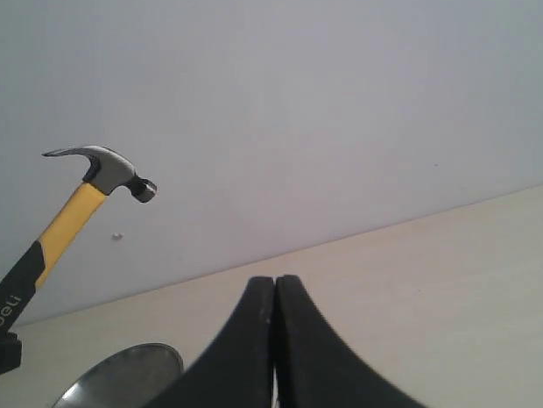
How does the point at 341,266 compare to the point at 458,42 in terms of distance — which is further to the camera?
the point at 341,266

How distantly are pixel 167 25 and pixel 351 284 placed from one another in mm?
438

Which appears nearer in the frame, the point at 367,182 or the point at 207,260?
the point at 367,182

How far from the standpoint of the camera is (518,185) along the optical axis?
0.647m

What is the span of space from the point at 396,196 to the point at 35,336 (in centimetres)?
71.5

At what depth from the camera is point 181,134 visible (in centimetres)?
66.1

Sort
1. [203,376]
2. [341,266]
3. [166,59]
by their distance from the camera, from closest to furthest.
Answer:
[203,376] < [166,59] < [341,266]

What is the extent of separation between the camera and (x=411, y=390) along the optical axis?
43.7cm

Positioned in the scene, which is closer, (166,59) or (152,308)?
(166,59)

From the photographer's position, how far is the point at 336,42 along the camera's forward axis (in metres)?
0.570

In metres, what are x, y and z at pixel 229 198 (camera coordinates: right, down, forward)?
(-0.068, -0.009, 0.709)

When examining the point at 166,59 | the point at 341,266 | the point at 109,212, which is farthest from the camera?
the point at 109,212

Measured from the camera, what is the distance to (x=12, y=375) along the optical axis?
74.5 cm

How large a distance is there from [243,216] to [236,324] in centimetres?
63.5

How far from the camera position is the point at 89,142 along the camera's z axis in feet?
2.245

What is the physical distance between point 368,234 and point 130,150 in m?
0.406

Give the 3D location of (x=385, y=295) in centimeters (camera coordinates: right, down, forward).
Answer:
(14.8, 11.8, 56.7)

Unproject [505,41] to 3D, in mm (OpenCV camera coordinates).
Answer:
(299, -207, 550)

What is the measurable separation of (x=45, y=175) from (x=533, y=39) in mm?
747

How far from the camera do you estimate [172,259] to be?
78.5 centimetres

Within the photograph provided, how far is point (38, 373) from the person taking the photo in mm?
722

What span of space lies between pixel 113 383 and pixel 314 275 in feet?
1.055

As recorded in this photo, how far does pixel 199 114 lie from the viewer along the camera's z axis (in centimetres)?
64.2
